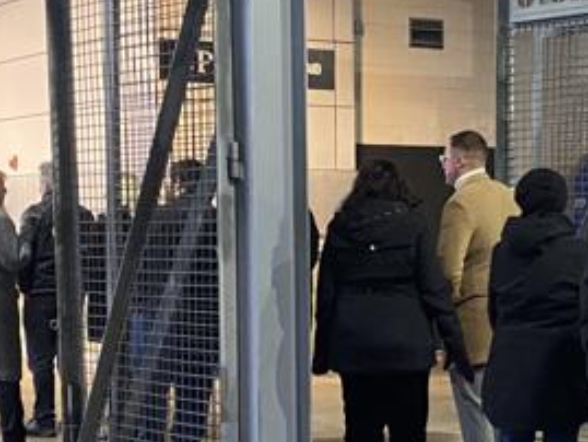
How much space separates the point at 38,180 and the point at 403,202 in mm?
7365

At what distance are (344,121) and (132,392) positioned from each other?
6.67 metres

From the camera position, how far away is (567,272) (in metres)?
4.63

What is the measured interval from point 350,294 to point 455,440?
2.74 m

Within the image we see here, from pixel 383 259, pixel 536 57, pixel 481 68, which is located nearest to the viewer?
pixel 383 259

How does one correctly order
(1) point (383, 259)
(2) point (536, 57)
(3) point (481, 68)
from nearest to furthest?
(1) point (383, 259) < (2) point (536, 57) < (3) point (481, 68)

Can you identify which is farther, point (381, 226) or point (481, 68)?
point (481, 68)

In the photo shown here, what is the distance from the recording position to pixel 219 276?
16.9 feet

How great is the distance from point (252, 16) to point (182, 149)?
0.70m

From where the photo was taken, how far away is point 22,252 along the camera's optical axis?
265 inches

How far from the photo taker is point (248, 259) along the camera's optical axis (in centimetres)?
504

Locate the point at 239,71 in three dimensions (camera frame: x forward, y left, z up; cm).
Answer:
(505, 22, 60)

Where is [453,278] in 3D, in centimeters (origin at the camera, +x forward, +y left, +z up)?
(564, -71, -26)

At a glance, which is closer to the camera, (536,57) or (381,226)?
(381,226)

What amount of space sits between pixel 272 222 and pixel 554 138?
2879 millimetres

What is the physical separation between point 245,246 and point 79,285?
121 cm

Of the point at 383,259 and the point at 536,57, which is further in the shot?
the point at 536,57

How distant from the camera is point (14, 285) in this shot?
22.3 ft

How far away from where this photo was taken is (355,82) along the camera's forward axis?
12188mm

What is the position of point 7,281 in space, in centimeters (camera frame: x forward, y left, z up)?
(675, 152, -32)

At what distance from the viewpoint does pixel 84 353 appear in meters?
5.92

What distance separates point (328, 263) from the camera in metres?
5.24

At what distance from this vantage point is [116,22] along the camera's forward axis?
5718 mm
